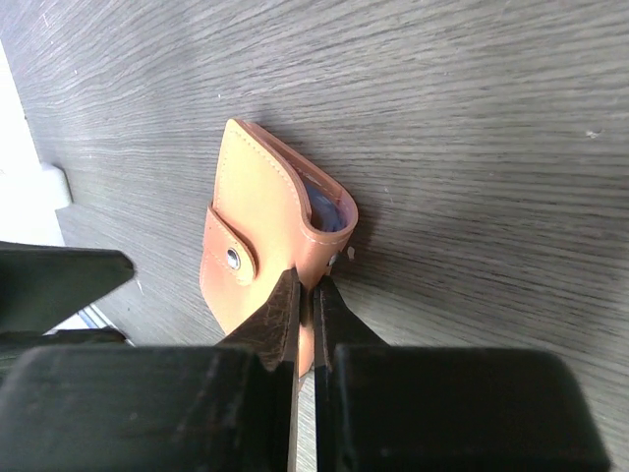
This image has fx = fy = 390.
The camera sees pixel x=275, y=321 at a depth of 95 mm.
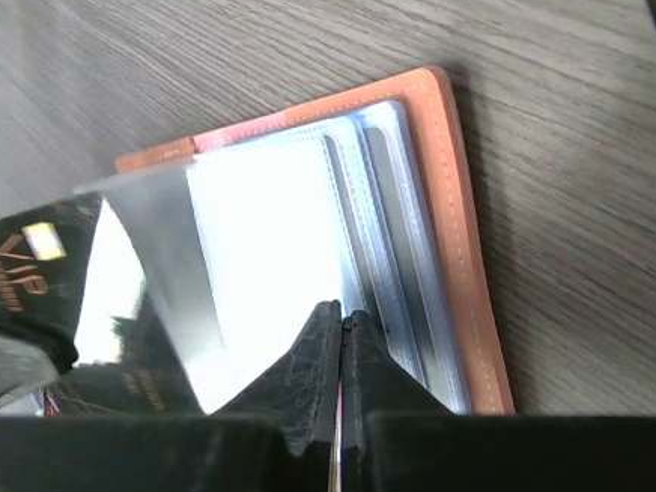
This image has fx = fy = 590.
The camera sees pixel x=634, y=265 at a depth of 108 mm.
